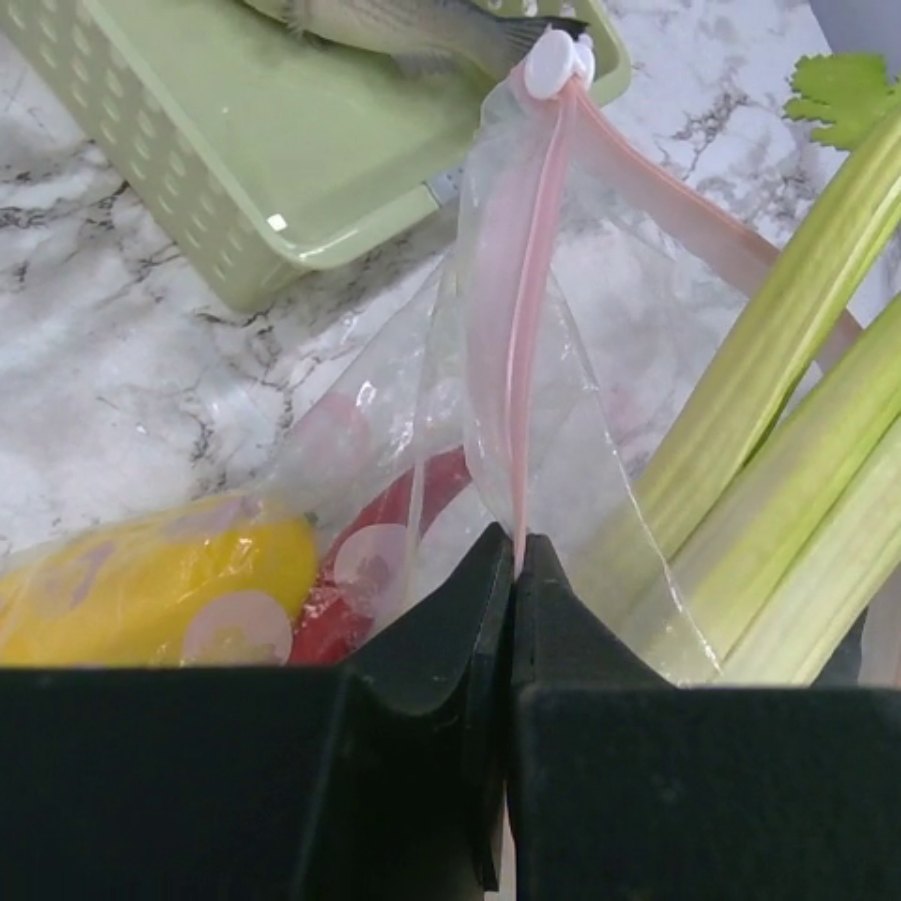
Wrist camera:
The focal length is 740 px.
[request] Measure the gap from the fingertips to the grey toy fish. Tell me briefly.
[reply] My estimate: 0.283 m.
